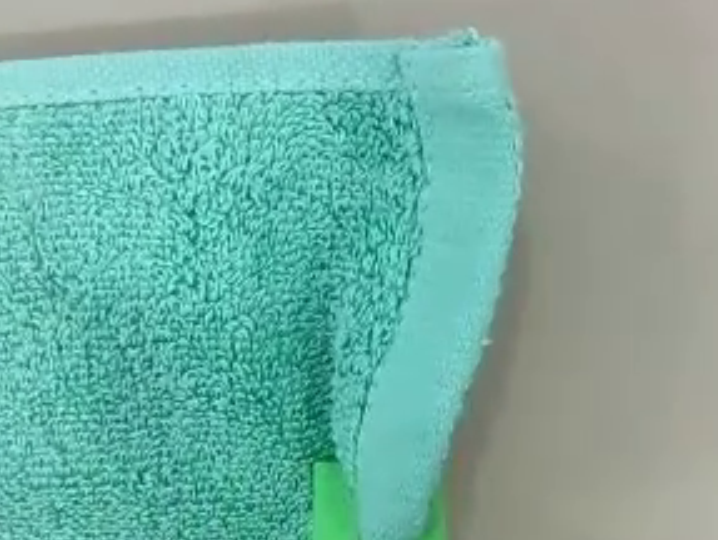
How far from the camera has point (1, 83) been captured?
13.5 cm

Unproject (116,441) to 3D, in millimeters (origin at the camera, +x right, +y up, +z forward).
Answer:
(-39, -27, 140)

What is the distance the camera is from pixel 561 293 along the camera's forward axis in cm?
15.5

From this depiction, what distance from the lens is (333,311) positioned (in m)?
0.134

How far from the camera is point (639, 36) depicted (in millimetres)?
147

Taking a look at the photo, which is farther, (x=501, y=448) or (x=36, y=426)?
(x=501, y=448)

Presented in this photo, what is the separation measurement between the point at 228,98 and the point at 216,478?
5.9cm

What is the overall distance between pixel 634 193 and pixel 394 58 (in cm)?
5.3

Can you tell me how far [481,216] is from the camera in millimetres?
123

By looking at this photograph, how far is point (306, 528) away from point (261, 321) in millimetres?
35

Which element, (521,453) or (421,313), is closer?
(421,313)

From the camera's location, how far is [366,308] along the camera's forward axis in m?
0.130

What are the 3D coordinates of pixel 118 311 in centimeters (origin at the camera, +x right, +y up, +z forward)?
(-3.7, -0.6, 13.6)

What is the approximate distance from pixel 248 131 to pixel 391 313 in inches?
1.32

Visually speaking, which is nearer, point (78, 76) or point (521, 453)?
point (78, 76)

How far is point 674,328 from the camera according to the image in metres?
0.157

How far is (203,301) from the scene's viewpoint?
13.5 centimetres

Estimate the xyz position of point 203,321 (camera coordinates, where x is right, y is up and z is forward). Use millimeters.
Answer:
(-23, -8, 136)

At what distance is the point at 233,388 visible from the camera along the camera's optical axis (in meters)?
0.137

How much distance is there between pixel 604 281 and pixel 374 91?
57mm

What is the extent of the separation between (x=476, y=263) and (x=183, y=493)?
0.060m
